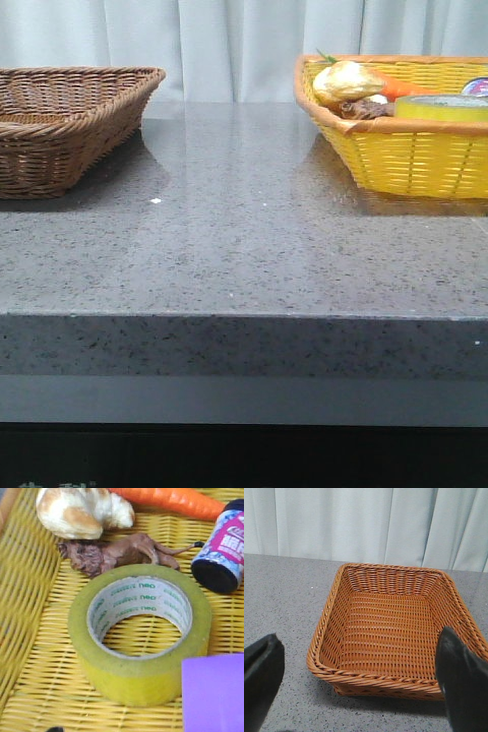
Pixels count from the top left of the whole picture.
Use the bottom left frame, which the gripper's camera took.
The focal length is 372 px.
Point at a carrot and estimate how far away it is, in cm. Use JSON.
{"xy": [165, 496], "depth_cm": 38.7}
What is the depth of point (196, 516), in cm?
40.1
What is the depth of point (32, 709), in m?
0.298
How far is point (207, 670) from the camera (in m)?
0.240
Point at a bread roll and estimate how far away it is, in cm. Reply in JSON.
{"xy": [82, 508], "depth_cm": 32.8}
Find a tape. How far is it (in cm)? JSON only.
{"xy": [141, 633], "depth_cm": 33.9}
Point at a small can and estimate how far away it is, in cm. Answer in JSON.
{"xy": [233, 544], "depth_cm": 32.8}
